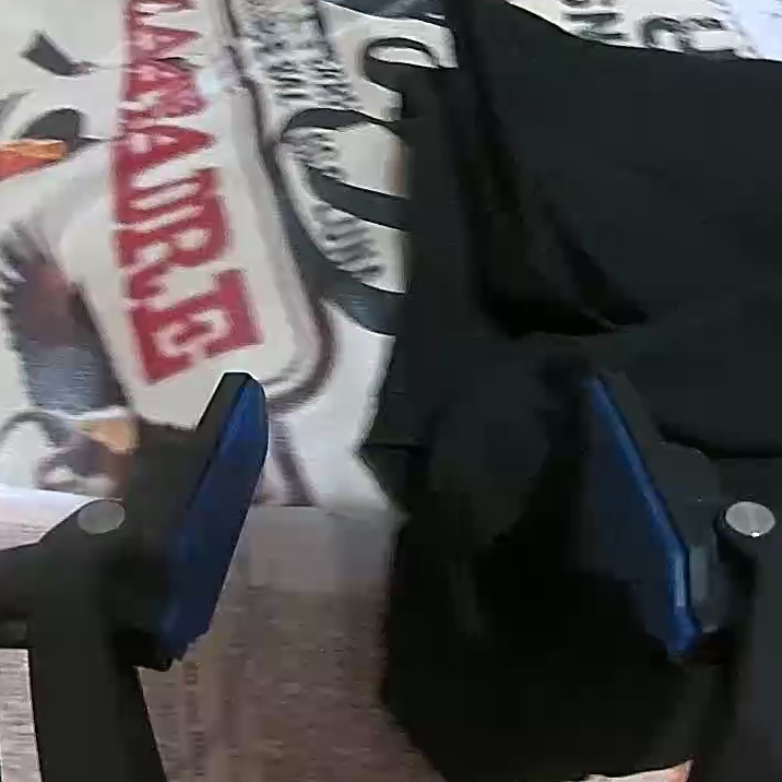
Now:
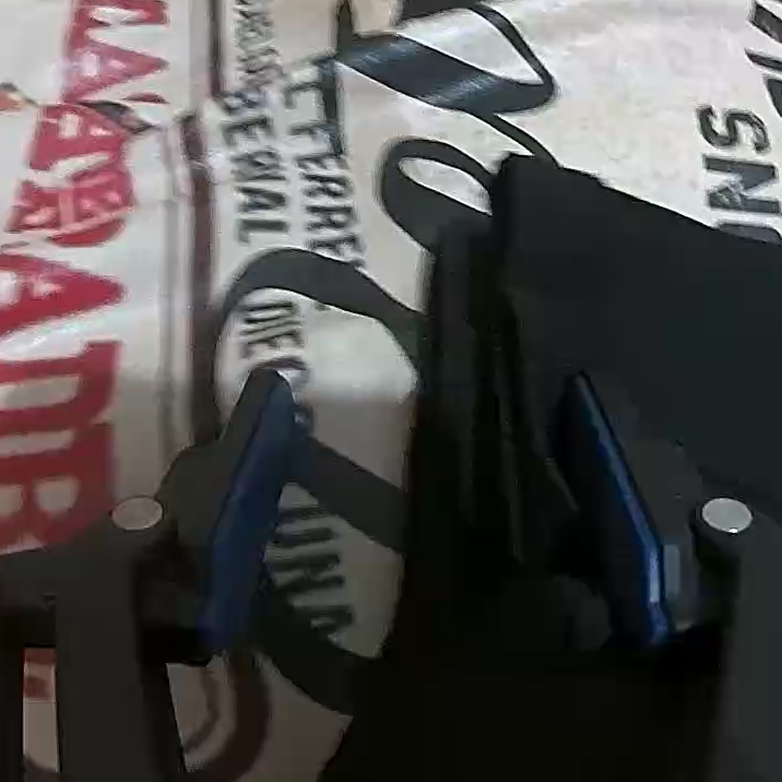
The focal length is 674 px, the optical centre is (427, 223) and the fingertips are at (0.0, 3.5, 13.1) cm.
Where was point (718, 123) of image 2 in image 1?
out of view
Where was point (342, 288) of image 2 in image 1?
[349, 121]
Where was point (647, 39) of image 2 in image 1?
out of view
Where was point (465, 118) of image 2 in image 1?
[409, 21]
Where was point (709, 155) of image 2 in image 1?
[568, 12]
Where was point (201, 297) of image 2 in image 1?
[262, 137]
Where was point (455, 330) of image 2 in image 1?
[428, 127]
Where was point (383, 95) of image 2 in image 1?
[354, 16]
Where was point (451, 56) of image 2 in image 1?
out of view
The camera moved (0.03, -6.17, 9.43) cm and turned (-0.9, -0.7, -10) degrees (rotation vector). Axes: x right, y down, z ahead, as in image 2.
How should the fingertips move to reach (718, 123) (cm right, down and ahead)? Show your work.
In image 1: out of view, so can't triangulate
Depth ≈ 18.0 cm
Right of the camera ≈ 8.4 cm
Down from the camera ≈ -2.9 cm
From the fingertips = (right, down, depth) − fingertips = (8.4, -2.9, 18.0) − (0.0, 3.5, 13.1) = (8.4, -6.4, 4.9) cm
Between the fingers? no
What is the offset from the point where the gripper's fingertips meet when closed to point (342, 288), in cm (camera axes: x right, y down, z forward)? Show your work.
In image 1: (349, 121)
Lens distortion: small
With the camera's turn undone = (349, 121) rotated by (0.9, 0.7, 10) degrees = (377, 99)
Shift in y = 99 − 288 = -189 px
Pixels from centre = 99 − 223 = -124 px
Depth = (focal length × move down − pixels from centre × move ahead) / shift = (674 × (-6.17) − (-124) × 9.43) / (-189) = (-4158.58 − (-1169.32)) / (-189) = -2989.26 / (-189) = 15.8 cm
Right of the camera = (x − centre x) × depth / focal length = (342 − 427) × 15.8 / 674 = -2.0 cm
Down from the camera = (y − centre y) × depth / focal length = (288 − 223) × 15.8 / 674 = 1.5 cm
From the fingertips = (right, down, depth) − fingertips = (-2.0, 1.5, 15.8) − (0.0, 3.5, 13.1) = (-2.0, -2.0, 2.7) cm
Between the fingers? no
